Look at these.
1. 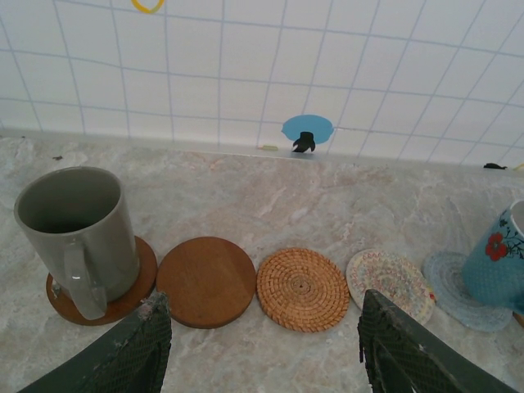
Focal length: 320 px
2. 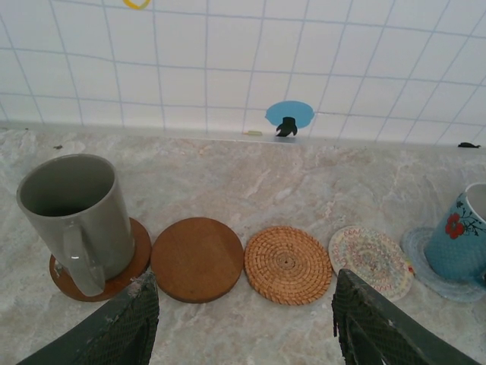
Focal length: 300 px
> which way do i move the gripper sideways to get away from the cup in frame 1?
Left
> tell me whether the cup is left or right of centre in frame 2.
Left
